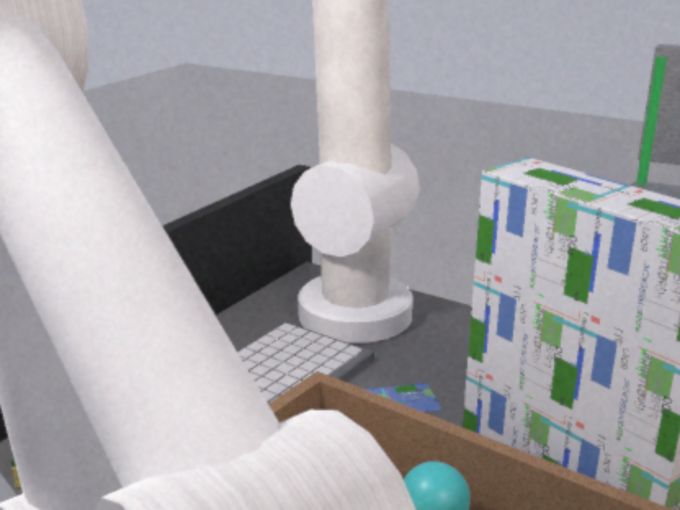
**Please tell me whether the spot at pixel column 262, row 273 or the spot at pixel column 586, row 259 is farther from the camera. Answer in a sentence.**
Between the spot at pixel column 586, row 259 and the spot at pixel column 262, row 273, the one that lies farther from the camera is the spot at pixel column 262, row 273.

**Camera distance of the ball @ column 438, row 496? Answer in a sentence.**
The image puts the ball @ column 438, row 496 at a depth of 70 cm.

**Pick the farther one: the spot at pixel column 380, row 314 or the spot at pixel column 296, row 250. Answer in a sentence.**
Of the two, the spot at pixel column 380, row 314 and the spot at pixel column 296, row 250, the farther is the spot at pixel column 296, row 250.

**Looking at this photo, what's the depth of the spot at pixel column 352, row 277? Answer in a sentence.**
The distance between the lens and the spot at pixel column 352, row 277 is 105 cm.

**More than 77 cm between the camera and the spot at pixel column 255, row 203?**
Yes.

